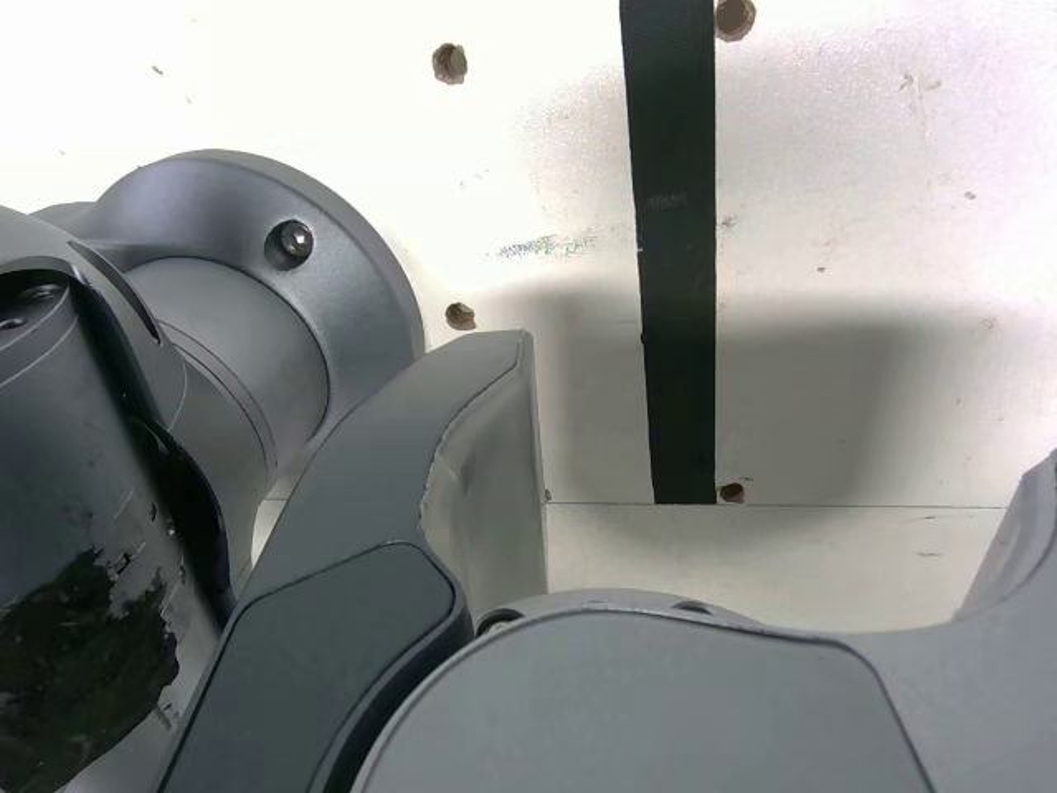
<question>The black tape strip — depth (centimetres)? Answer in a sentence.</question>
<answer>The distance between the lens and the black tape strip is 14.5 cm.</answer>
